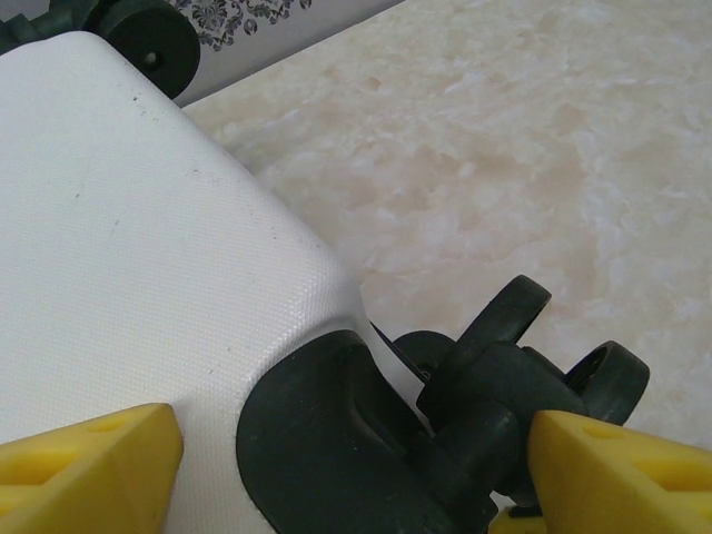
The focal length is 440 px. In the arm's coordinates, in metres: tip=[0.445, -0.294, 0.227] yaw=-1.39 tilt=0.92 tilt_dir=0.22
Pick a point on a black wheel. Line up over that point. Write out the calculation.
Black wheel: at (506, 334)
Spot straight below the gripper: (352, 431)
Offset right in the image ≈ 0.043 m
Offset up in the image ≈ 0.029 m
Image right, in the arm's axes = (cos(yaw), sin(yaw)) = (cos(-1.39), sin(-1.39)) = (0.180, -0.984)
Image up, in the arm's axes = (-sin(yaw), cos(yaw)) = (0.984, 0.180)
Move = offset right × image right + offset up × image up = 0.043 × (0.180, -0.984) + 0.029 × (0.984, 0.180) = (0.036, -0.037) m
New position = tip + move = (0.445, -0.294) + (0.036, -0.037) = (0.481, -0.331) m
Length of the move = √(0.036² + (-0.037)²) = 0.052 m
Lined up to begin with (within 0.02 m)? 0.052 ≥ 0.02, so no
